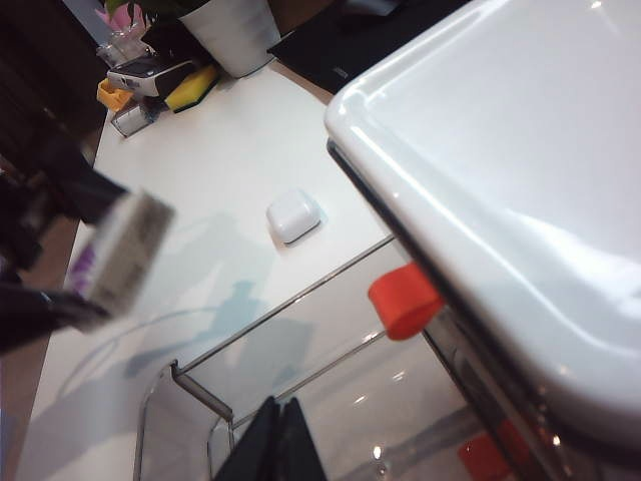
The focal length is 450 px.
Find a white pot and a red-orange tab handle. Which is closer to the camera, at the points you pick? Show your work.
White pot: at (236, 30), depth ≈ 79.2 cm
Red-orange tab handle: at (406, 301), depth ≈ 10.9 cm
Comparison: 10.9 < 79.2
Closer: red-orange tab handle
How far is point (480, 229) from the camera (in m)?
0.081
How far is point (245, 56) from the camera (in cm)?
82.2
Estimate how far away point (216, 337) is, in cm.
35.3
